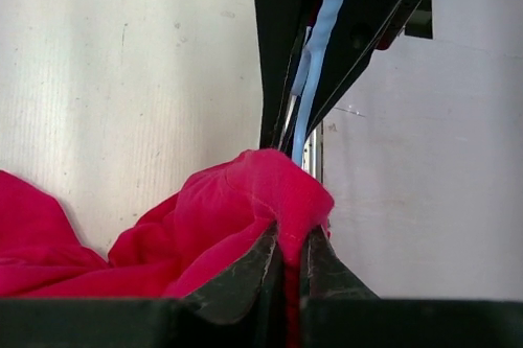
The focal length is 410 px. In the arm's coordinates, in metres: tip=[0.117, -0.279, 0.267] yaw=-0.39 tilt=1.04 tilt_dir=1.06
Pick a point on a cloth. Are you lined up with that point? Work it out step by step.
Cloth: pixel (31, 239)
Going straight down, the gripper lands at: (254, 240)
Error right in the picture ≈ -0.188 m
Error up in the picture ≈ -0.001 m
Picture right, in the arm's axes = (cos(yaw), sin(yaw)) = (cos(-0.39), sin(-0.39)) = (0.925, -0.380)
Picture up, in the arm's axes = (-sin(yaw), cos(yaw)) = (0.380, 0.925)
Move = error right × picture right + error up × picture up = -0.188 × (0.925, -0.380) + (-0.001) × (0.380, 0.925) = (-0.174, 0.071) m
Target = tip + move = (0.117, -0.279) + (-0.174, 0.071) = (-0.057, -0.208) m
Distance to move = √((-0.174)² + 0.071²) = 0.188 m
Lined up (within 0.02 m)? 0.188 ≥ 0.02, so no
